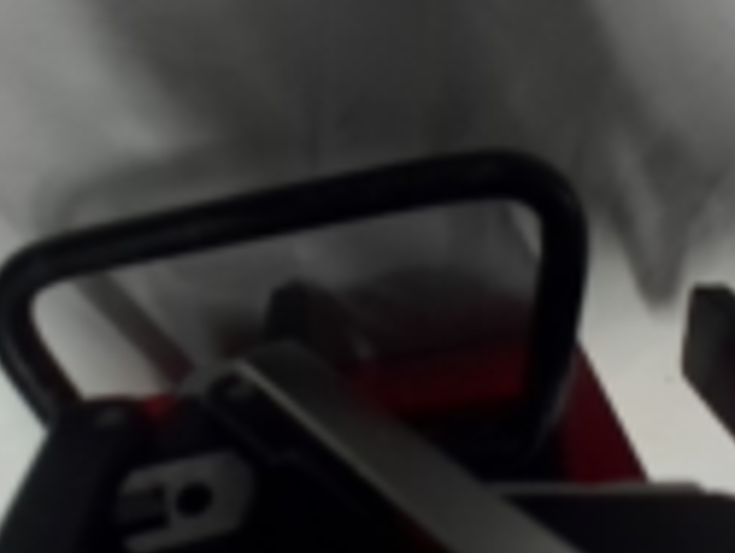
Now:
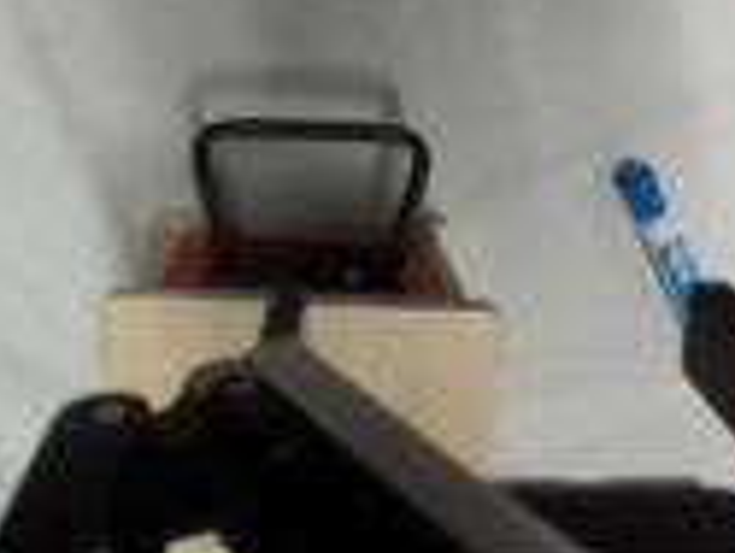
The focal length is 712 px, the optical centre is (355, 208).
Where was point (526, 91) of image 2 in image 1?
out of view
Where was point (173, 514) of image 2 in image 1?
on the gripper
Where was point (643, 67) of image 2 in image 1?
out of view
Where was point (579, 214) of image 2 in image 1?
out of view
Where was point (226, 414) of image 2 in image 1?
on the gripper
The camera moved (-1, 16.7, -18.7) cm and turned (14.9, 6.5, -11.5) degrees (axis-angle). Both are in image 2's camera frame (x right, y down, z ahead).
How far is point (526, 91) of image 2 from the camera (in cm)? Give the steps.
Same point in image 1: out of view, so can't triangulate
Estimated depth ≈ 36.2 cm
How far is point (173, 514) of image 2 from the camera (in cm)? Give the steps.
Same point in image 1: it moves with the camera, so can't triangulate
Estimated depth ≈ 10.0 cm
